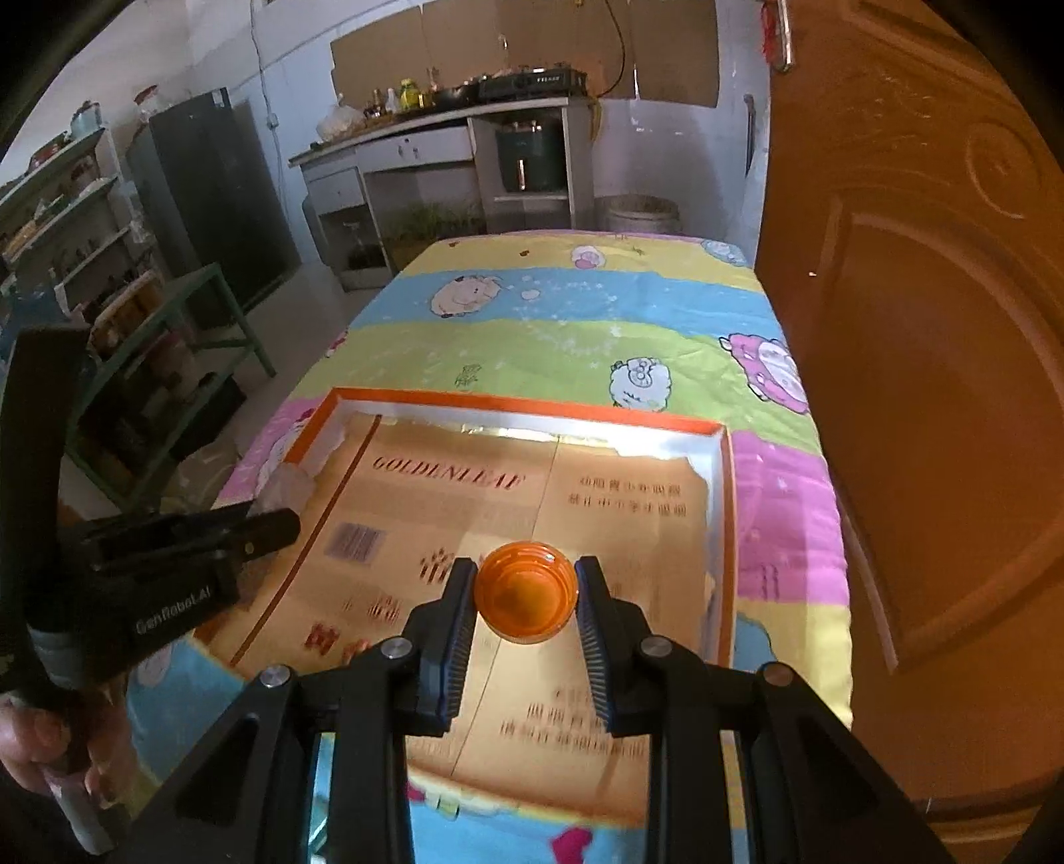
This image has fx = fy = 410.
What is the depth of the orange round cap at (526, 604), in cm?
12.3
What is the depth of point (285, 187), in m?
1.787
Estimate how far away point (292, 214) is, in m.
1.949
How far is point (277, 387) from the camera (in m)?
1.337
